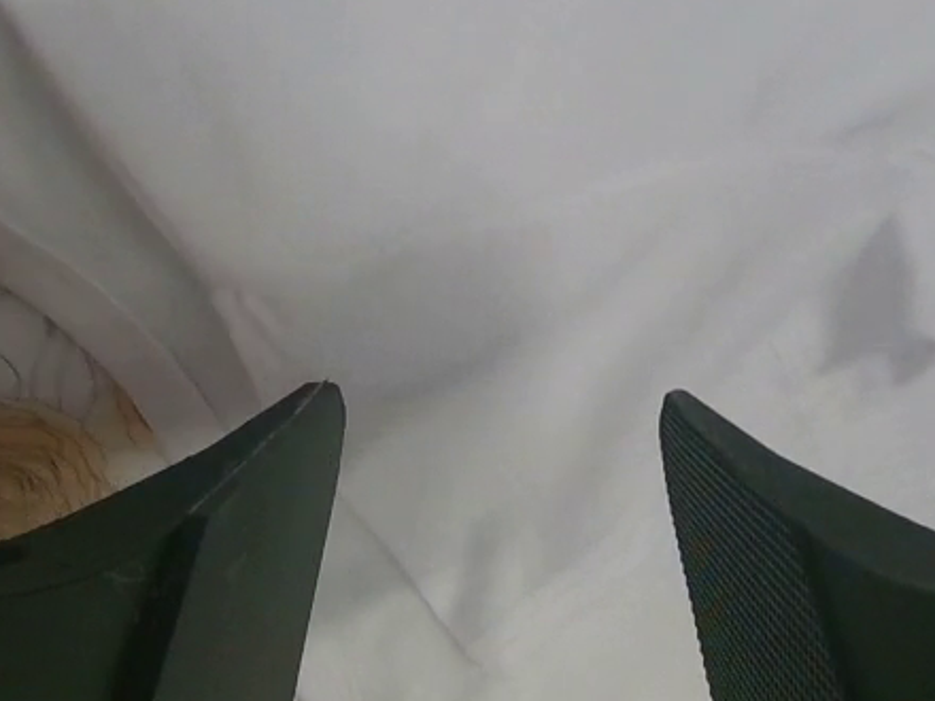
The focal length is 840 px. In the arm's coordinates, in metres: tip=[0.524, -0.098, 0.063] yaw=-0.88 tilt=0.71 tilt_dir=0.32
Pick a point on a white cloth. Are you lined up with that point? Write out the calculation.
White cloth: pixel (785, 103)
Where the gripper would land if it went straight down: (431, 331)
Gap right in the picture: about 0.091 m
Gap up in the picture: about 0.054 m
Picture right, in the arm's axes = (cos(yaw), sin(yaw)) = (cos(-0.88), sin(-0.88)) = (0.637, -0.771)
Picture up, in the arm's axes = (-sin(yaw), cos(yaw)) = (0.771, 0.637)
Move = gap right * picture right + gap up * picture up = 0.091 * (0.637, -0.771) + 0.054 * (0.771, 0.637) = (0.100, -0.036) m
Target = tip + move = (0.524, -0.098) + (0.100, -0.036) = (0.624, -0.134) m
Length of the move = sqrt(0.100^2 + (-0.036)^2) = 0.106 m
Lined up (within 0.02 m)? 0.106 >= 0.02, so no
